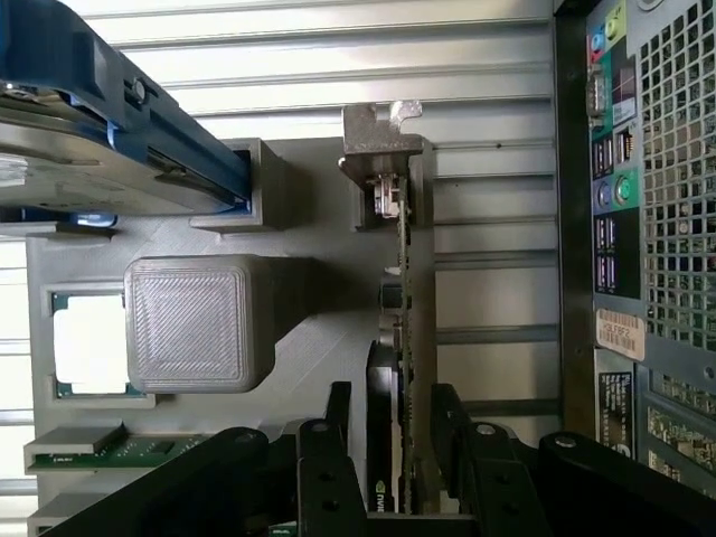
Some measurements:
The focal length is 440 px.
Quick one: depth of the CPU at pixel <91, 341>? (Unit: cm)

Approx. 22 centimeters

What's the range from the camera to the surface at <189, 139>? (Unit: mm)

Approx. 134 millimeters

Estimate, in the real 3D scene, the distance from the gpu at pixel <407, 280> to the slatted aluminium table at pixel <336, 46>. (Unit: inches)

Approx. 6 inches

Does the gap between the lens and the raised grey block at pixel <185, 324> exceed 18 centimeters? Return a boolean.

False

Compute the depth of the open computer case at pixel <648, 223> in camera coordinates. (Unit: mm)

Approx. 167 millimeters

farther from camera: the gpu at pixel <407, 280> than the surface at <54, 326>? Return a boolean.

False

